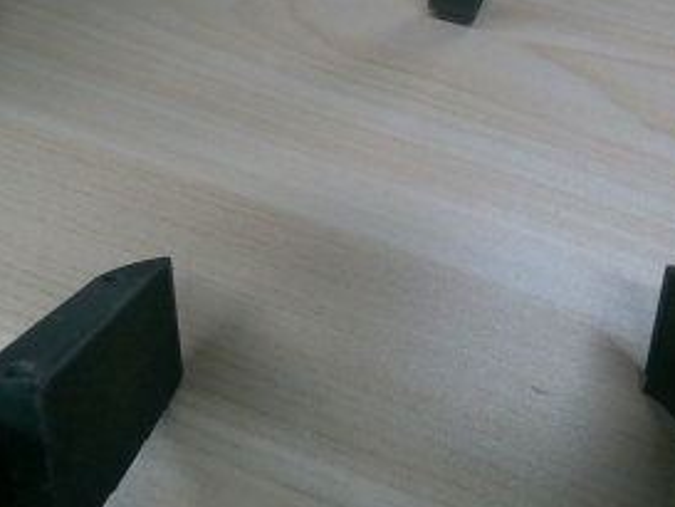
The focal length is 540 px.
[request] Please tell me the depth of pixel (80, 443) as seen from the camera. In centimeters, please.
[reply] 7
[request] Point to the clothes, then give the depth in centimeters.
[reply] Not found.
